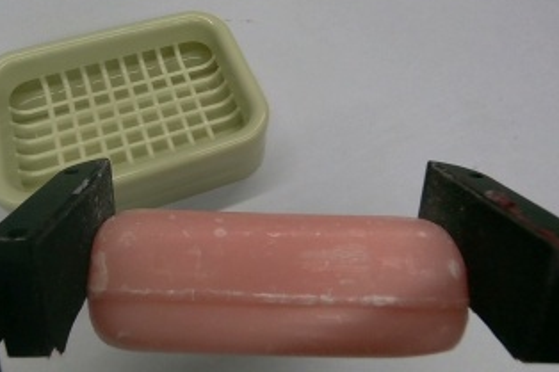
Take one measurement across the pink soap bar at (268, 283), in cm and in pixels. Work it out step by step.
Real size: about 7.4 cm
Edges: (90, 278), (465, 290)
Size in the image = sqrt((465 - 90)^2 + (290 - 278)^2) = 375 px
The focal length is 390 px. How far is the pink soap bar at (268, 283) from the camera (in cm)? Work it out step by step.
Distance = focal length * real size / size in the image = 390 * 7.4 / 375 = 7.7 cm
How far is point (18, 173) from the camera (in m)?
0.16
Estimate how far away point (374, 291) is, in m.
0.07
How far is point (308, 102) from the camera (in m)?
0.21
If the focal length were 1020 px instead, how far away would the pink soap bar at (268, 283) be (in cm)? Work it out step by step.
Distance = focal length * real size / size in the image = 1020 * 7.4 / 375 = 20.1 cm
